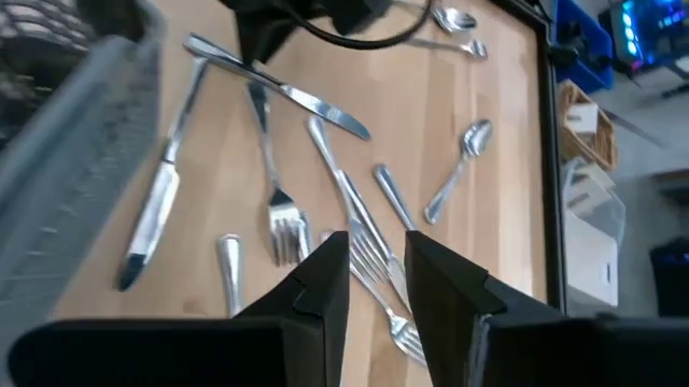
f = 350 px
(1) Need to know if the spot at (357,349) is further from the camera than the spot at (590,124).
Solution: No.
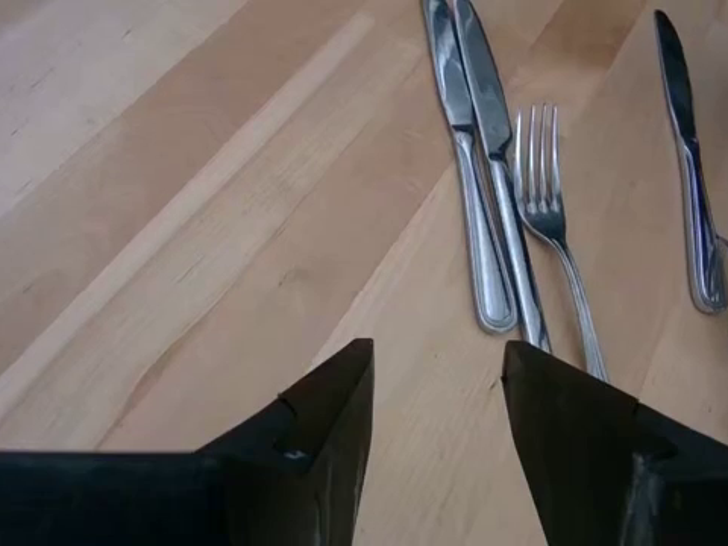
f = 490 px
(2) Need to know if the spot at (352,220) is further from the camera than the spot at (605,434).
Solution: Yes.
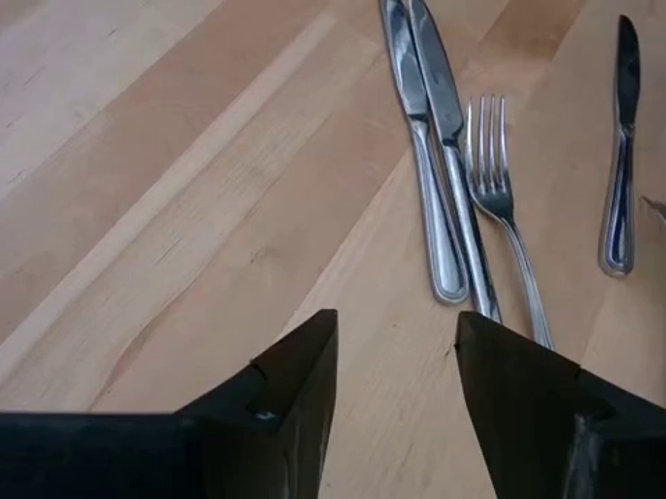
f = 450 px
(3) Need to know if the spot at (269,47) is further from the camera than the spot at (555,22).
Solution: No.
